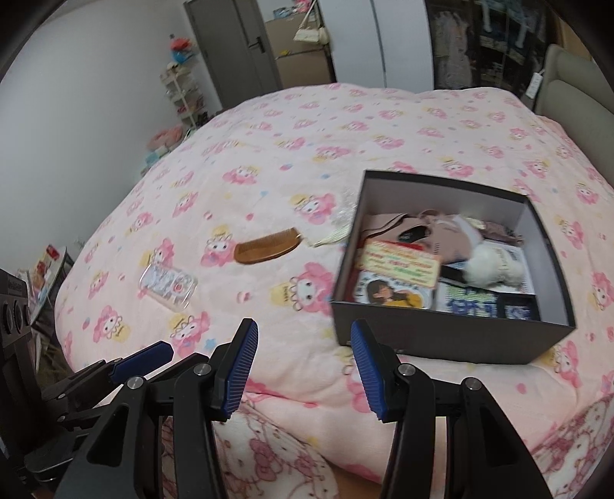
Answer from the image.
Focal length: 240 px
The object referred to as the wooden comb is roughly 4.9 inches long.
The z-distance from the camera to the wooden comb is 15.9 inches.
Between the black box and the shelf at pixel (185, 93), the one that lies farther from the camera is the shelf.
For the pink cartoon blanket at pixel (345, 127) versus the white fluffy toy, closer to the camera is the white fluffy toy.
